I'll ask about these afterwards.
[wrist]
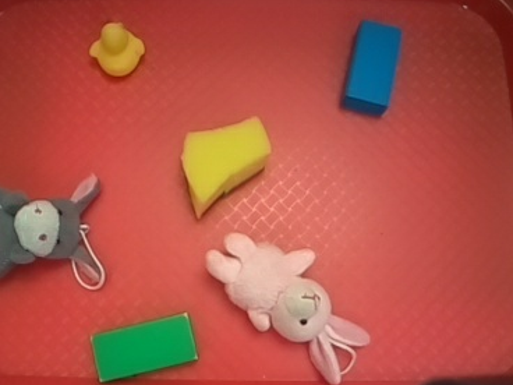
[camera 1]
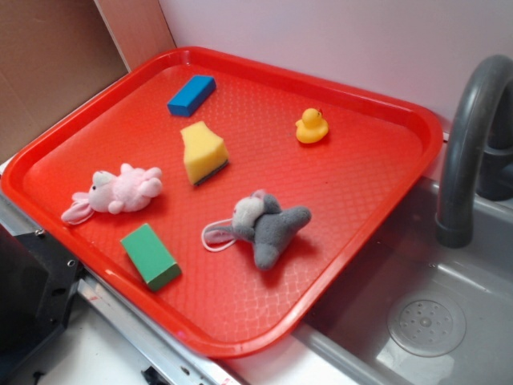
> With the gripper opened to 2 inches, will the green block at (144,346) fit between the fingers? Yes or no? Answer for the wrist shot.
yes
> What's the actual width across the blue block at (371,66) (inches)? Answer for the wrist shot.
Maybe 1.2 inches.
